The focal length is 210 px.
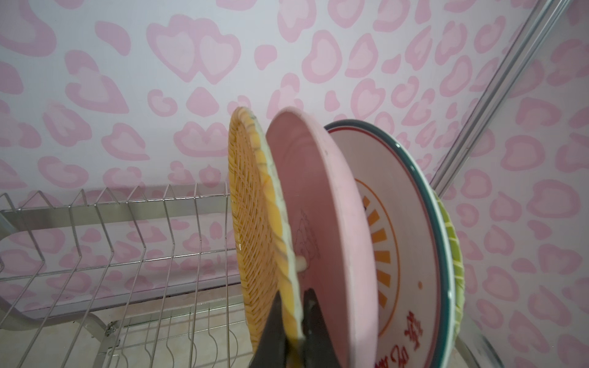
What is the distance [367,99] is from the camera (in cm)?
40.5

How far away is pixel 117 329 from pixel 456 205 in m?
0.836

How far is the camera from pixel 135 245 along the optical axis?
44.3 cm

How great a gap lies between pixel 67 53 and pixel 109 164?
0.150 meters

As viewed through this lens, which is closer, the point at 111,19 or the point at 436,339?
the point at 436,339

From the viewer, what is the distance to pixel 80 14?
247 millimetres

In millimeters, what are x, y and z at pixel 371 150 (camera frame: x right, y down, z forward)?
(50, -21, 131)

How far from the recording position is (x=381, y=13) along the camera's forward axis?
0.330 m

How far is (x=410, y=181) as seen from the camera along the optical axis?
0.104 metres

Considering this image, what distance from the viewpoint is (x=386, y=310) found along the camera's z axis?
12.5 cm

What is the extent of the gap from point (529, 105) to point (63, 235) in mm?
945

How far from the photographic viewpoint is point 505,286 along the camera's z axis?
471 mm

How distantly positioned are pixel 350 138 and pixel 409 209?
0.064 m

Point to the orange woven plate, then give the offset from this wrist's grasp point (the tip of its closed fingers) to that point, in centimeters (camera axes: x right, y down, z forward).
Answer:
(252,207), offset (-3.1, -3.4, 7.0)

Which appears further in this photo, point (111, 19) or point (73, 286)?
point (73, 286)

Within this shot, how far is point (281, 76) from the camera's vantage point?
1.126 feet

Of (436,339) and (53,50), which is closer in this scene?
(436,339)

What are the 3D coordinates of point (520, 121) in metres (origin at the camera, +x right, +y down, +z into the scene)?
(0.478, -0.126, 0.431)
